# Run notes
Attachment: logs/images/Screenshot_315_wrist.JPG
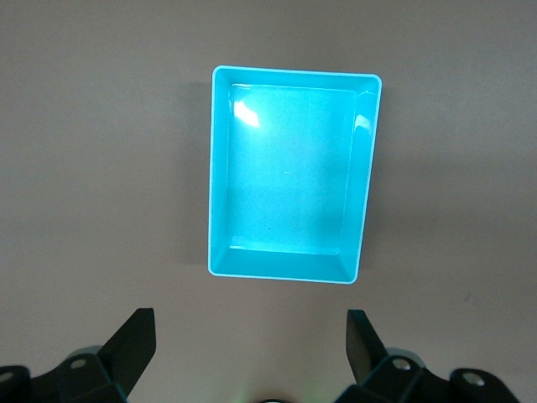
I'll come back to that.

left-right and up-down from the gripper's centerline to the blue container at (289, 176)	Right 4.3 centimeters, then up 7.6 centimeters.
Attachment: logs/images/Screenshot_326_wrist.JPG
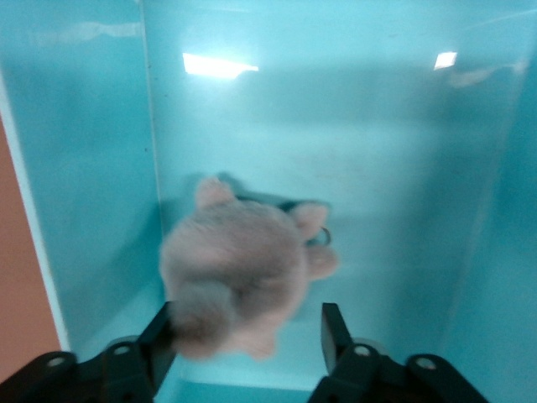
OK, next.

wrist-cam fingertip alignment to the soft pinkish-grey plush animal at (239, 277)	Left 0.6 centimeters, then up 2.5 centimeters.
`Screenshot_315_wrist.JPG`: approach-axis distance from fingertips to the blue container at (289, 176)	43.6 centimeters.
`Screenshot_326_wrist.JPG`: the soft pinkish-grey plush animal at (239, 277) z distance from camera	16.5 centimeters.
